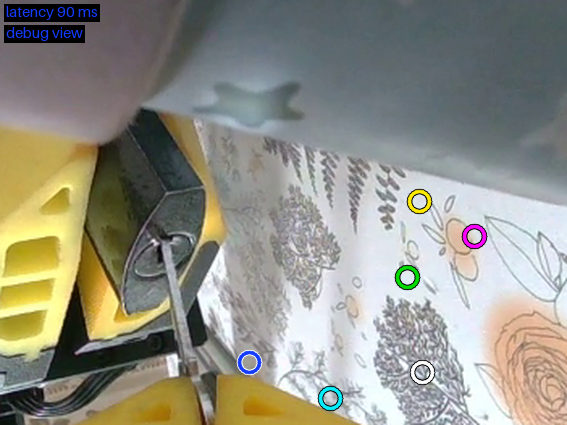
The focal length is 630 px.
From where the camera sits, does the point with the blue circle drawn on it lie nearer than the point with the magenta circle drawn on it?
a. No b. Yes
a.
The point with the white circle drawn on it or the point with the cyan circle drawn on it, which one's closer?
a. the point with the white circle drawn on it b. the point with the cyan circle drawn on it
a.
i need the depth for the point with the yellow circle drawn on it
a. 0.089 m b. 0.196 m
b.
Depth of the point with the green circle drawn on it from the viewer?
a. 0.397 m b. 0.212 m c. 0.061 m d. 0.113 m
b.
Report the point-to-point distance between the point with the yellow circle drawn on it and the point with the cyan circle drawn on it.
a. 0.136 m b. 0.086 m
a.
